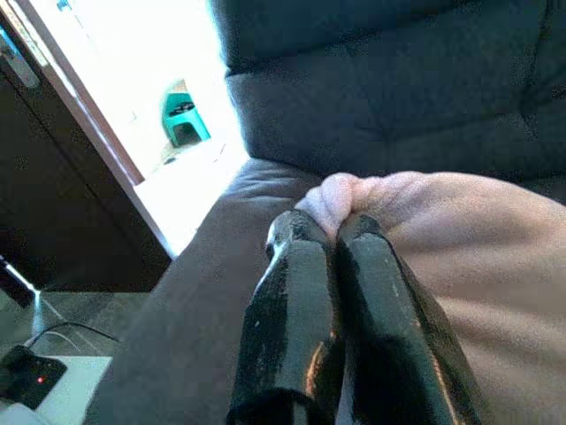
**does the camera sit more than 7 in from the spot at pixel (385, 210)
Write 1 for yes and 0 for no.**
0

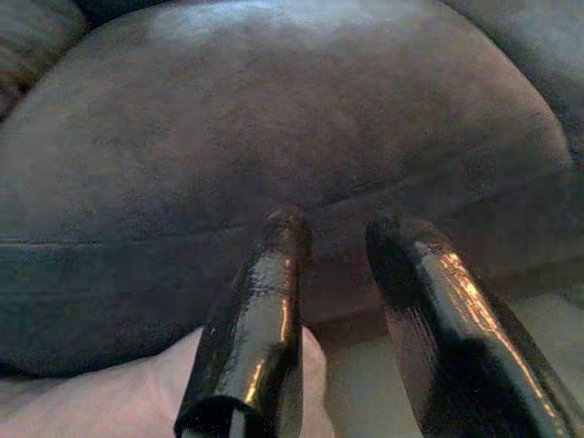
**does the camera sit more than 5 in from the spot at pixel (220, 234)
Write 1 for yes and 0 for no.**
1

